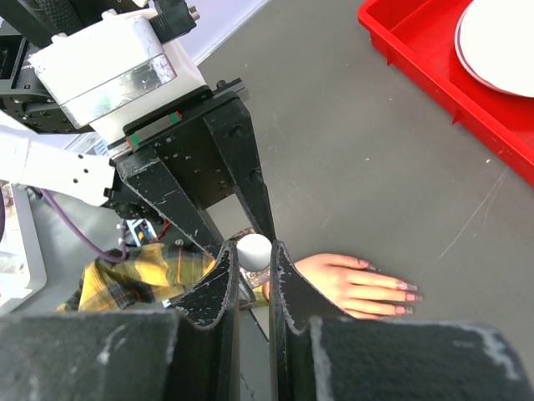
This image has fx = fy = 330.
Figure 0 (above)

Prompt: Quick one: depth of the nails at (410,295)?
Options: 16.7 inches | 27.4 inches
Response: 16.7 inches

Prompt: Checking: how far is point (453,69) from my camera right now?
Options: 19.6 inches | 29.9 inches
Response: 19.6 inches

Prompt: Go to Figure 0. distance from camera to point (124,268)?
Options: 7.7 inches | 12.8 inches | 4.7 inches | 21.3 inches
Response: 21.3 inches

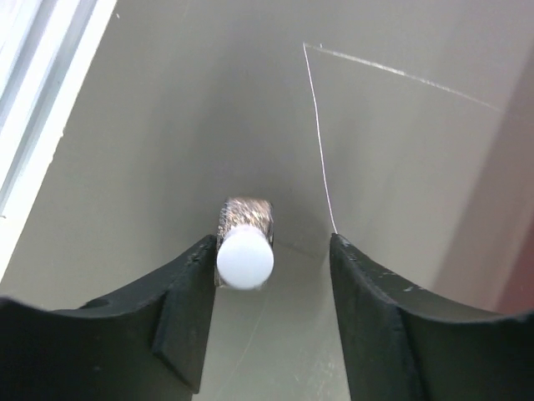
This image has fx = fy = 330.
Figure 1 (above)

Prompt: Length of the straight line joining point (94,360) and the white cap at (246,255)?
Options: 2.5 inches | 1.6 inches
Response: 2.5 inches

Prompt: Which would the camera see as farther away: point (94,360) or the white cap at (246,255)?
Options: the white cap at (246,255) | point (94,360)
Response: the white cap at (246,255)

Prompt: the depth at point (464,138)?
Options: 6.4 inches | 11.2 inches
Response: 6.4 inches

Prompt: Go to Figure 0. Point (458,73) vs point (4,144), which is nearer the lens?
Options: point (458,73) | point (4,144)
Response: point (4,144)

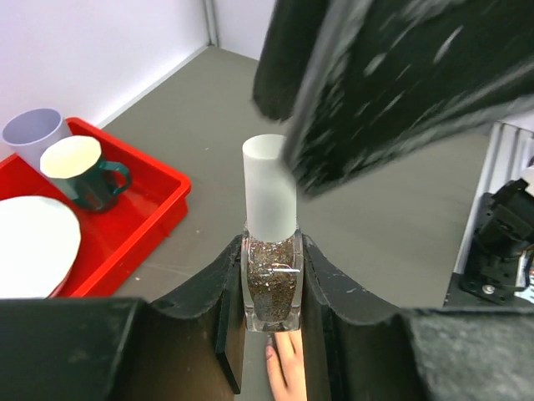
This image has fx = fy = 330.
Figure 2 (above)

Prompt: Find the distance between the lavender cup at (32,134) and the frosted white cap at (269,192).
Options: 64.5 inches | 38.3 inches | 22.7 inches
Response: 22.7 inches

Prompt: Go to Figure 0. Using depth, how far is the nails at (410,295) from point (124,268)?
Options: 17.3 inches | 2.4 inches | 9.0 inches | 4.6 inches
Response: 17.3 inches

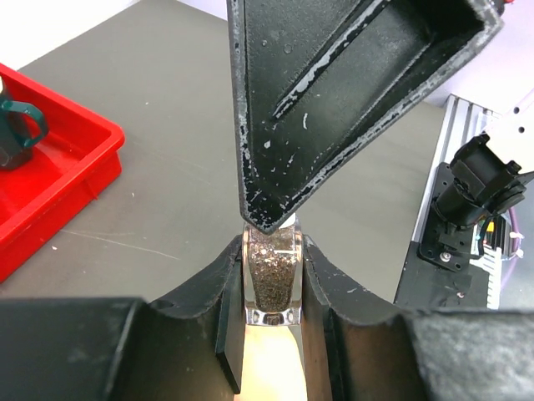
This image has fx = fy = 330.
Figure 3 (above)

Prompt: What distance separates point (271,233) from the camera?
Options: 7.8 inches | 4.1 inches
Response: 4.1 inches

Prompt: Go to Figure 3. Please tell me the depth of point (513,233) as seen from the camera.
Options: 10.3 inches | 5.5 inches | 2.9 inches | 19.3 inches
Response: 19.3 inches

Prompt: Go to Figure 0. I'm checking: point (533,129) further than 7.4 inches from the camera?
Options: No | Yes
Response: Yes

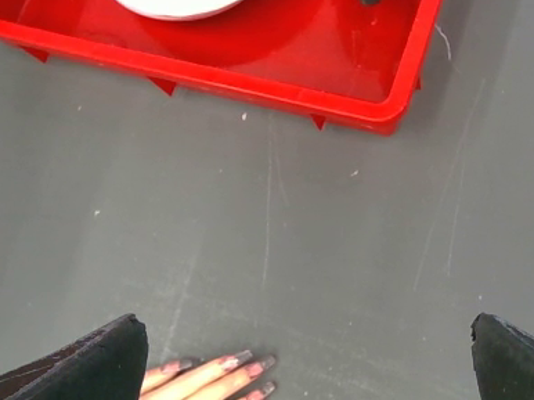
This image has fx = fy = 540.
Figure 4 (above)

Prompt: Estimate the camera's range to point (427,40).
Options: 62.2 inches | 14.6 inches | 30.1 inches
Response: 14.6 inches

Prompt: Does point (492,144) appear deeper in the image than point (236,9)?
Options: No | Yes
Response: No

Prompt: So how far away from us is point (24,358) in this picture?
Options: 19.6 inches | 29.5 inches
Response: 19.6 inches

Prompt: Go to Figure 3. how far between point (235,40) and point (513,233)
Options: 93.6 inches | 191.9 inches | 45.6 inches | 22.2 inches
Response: 22.2 inches

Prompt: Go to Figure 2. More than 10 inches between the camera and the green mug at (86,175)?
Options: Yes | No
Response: Yes

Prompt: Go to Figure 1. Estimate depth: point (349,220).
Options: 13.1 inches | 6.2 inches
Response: 6.2 inches

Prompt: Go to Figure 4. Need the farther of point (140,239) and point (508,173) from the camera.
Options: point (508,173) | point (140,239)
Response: point (140,239)

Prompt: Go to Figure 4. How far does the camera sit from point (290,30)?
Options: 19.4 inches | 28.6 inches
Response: 19.4 inches

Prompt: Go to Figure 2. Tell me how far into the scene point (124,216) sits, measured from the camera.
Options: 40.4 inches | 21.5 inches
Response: 21.5 inches

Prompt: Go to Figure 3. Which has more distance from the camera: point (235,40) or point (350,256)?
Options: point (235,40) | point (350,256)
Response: point (350,256)

